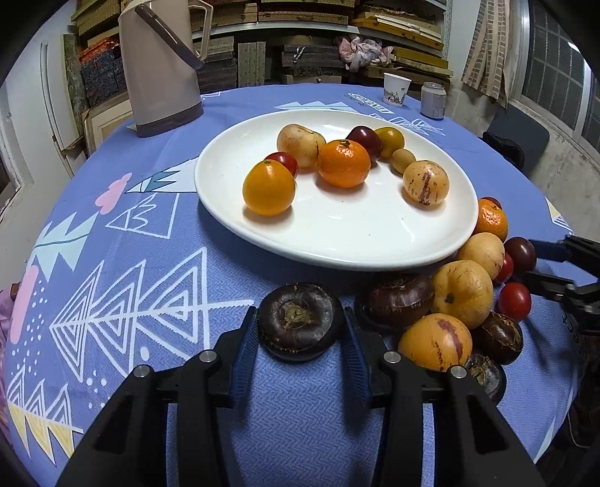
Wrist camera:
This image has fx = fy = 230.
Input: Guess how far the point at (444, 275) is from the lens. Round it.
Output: Roughly 11 centimetres from the viewpoint.
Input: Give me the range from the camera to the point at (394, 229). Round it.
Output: It's 17 centimetres away.
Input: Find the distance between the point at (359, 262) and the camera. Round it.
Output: Around 11 centimetres.
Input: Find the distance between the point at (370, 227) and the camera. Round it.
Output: It's roughly 17 centimetres from the lens.
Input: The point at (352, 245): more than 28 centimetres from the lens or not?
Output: nope
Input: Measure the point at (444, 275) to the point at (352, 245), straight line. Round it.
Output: 6 centimetres or so.
